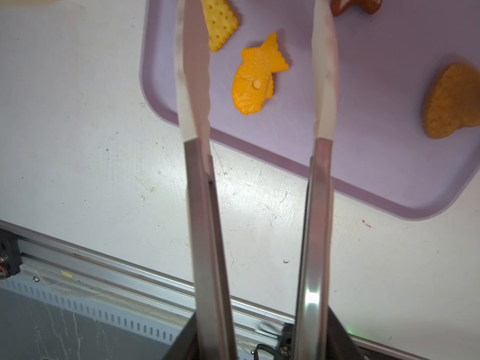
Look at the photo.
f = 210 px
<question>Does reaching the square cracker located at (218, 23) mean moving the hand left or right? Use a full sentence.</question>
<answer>With the gripper as reference, the square cracker located at (218, 23) sits to the left.</answer>
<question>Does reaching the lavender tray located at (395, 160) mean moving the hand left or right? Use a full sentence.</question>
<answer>With the gripper as reference, the lavender tray located at (395, 160) sits to the right.</answer>
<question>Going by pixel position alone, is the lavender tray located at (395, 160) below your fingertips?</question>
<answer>No.</answer>
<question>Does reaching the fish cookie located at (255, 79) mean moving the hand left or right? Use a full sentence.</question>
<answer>With the gripper as reference, the fish cookie located at (255, 79) sits to the left.</answer>
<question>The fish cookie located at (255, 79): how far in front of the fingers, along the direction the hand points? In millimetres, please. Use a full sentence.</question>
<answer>Along where the gripper points, the separation between its tips and the fish cookie located at (255, 79) is 138 millimetres.</answer>
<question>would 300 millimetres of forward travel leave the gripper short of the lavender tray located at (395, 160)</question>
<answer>no</answer>
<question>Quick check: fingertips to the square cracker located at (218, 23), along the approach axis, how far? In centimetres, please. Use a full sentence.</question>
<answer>In the pointing direction, the distance still to close between the jaws and the square cracker located at (218, 23) is 15.3 centimetres.</answer>
